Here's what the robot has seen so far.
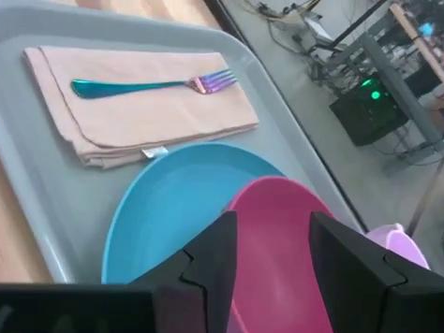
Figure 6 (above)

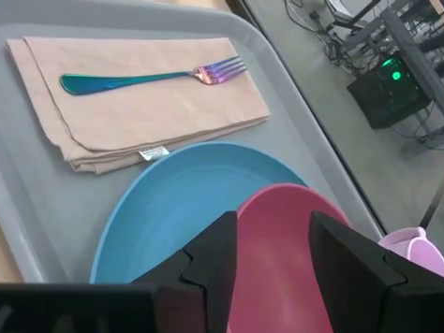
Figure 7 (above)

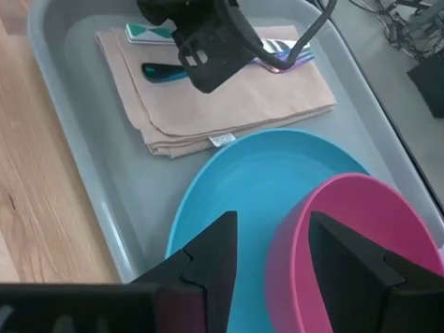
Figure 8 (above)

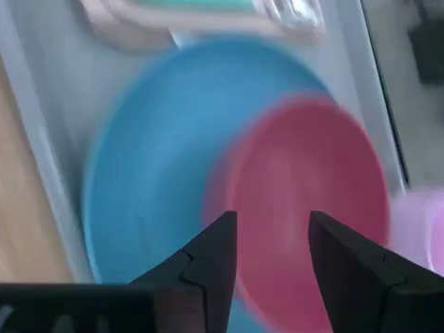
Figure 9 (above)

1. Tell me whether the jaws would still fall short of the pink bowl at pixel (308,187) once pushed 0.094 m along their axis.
Yep.
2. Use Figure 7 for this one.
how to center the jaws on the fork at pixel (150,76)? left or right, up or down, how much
Left by 0.099 m; up by 0.037 m.
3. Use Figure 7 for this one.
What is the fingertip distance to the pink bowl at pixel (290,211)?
0.137 m.
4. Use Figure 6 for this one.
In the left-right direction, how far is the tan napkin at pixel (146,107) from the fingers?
Left by 0.108 m.
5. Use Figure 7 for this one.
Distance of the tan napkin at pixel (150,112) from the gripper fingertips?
0.200 m.
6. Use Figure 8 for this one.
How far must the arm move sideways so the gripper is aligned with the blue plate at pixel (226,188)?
Left by 0.026 m.
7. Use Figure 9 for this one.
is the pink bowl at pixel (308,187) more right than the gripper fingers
Yep.
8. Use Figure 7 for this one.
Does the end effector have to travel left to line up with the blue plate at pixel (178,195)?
Yep.
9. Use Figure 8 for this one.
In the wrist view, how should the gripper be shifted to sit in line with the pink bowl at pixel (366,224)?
Right by 0.087 m; down by 0.072 m.
